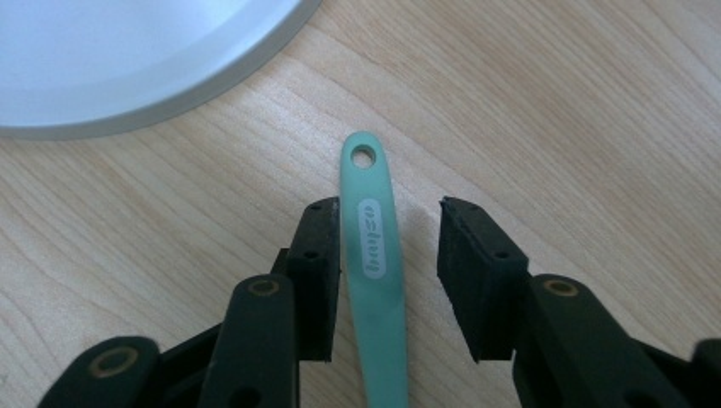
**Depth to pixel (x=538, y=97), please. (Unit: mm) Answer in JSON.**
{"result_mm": 130}

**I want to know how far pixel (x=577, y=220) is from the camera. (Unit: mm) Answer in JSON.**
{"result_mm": 127}

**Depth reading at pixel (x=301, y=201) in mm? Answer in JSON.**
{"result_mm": 123}

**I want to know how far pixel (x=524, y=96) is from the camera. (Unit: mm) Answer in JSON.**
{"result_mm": 129}

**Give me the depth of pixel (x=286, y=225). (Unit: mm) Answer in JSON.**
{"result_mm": 122}

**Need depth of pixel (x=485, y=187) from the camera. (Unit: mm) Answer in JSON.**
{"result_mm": 126}

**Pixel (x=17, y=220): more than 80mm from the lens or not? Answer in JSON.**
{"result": true}

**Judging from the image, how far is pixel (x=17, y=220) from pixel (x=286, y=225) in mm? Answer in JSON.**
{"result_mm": 85}

